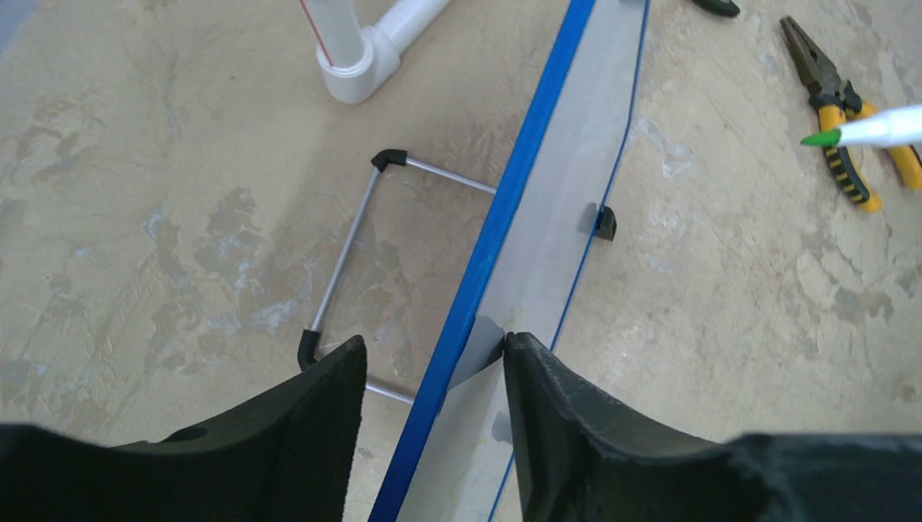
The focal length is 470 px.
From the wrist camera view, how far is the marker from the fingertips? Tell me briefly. Close to 12.3 centimetres.
